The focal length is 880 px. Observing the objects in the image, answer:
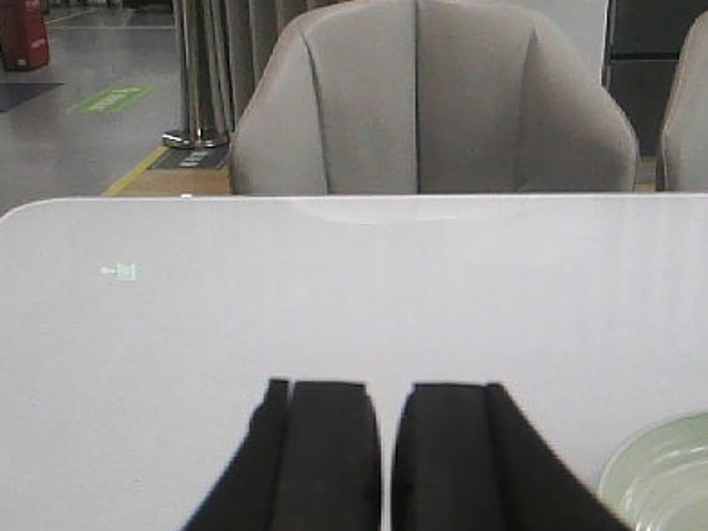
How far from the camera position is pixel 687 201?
2.727ft

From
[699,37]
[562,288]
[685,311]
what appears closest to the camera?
[685,311]

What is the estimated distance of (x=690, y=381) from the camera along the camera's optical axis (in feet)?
1.721

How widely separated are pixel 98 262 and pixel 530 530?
691 millimetres

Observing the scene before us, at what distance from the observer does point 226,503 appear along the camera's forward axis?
87mm

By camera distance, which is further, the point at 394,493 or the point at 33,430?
the point at 33,430

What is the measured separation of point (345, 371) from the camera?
0.553 m

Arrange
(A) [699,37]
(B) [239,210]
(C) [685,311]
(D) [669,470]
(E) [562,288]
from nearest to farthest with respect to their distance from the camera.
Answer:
1. (D) [669,470]
2. (C) [685,311]
3. (E) [562,288]
4. (B) [239,210]
5. (A) [699,37]

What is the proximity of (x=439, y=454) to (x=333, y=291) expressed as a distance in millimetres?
567

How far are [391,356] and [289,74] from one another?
1.945 ft

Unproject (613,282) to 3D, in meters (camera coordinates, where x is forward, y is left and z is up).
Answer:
(0.664, -0.196, -0.013)

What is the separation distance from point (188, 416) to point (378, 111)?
2.266 feet

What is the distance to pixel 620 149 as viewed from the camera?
1.029 meters

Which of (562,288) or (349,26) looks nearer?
(562,288)

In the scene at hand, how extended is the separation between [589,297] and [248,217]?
1.093 feet

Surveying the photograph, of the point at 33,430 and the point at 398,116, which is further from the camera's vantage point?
the point at 398,116

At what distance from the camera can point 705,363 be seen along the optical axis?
0.542m

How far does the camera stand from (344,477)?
0.303 feet

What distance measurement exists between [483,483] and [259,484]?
0.023 meters

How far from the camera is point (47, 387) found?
0.544 meters

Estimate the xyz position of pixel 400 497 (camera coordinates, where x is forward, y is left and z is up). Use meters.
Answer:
(0.094, -0.005, -0.024)

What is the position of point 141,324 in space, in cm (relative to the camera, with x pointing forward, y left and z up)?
(62.5, 14.7, -4.1)

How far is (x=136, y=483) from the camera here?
0.453 m
